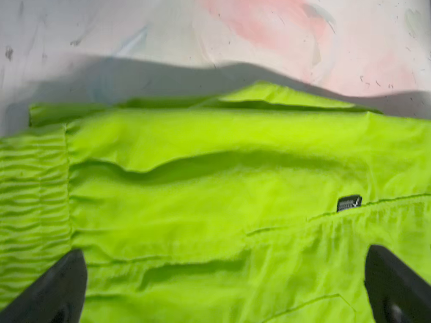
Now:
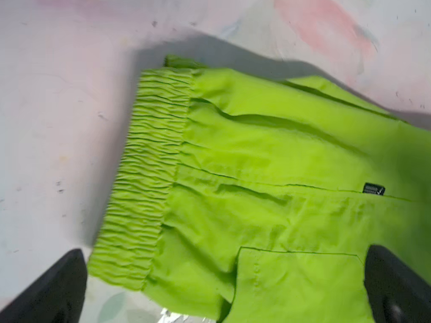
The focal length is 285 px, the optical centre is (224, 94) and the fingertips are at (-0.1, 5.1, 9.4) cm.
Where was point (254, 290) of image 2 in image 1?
out of view
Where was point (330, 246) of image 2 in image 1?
[307, 294]
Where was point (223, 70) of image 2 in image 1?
[112, 114]
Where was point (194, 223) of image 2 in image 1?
out of view
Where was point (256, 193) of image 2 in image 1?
[200, 266]
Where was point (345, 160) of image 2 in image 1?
[309, 182]
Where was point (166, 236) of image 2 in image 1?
out of view
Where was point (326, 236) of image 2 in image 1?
[301, 283]
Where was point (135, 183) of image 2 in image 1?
out of view
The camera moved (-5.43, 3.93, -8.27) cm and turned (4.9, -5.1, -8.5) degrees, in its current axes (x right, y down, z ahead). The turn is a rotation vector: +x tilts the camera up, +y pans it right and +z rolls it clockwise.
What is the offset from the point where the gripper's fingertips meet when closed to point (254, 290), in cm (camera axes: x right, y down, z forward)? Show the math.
In image 1: out of view, so can't triangulate
Estimated depth: about 26.7 cm
Right of the camera: about 2.8 cm
Down from the camera: about 17.1 cm
Offset = (right, down, depth) - fingertips = (2.8, 17.1, 26.7) - (-0.1, 5.1, 9.4) = (2.9, 12.0, 17.3) cm
If I closed now, would that point be between the fingertips? no
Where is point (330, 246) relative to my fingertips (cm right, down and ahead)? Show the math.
In image 1: (307, 294)
Lens distortion: small
Without the rotation = (307, 294) rotated by (-4.9, 5.1, 8.5) degrees = (306, 352)
Parallax in y = 352 - 246 = 106 px
Pixels from centre = 352 - 94 = 258 px
Depth = (focal length * move down - pixels from centre * move ahead) / parallax = (285 * 3.93 - 258 * (-8.27)) / 106 = (1120.05 - (-2133.66)) / 106 = 3253.71 / 106 = 30.7 cm
Right of the camera: about 11.5 cm
Down from the camera: about 15.3 cm
Offset = (right, down, depth) - fingertips = (11.5, 15.3, 30.7) - (-0.1, 5.1, 9.4) = (11.6, 10.2, 21.3) cm
If I closed now, would that point be between the fingertips? no
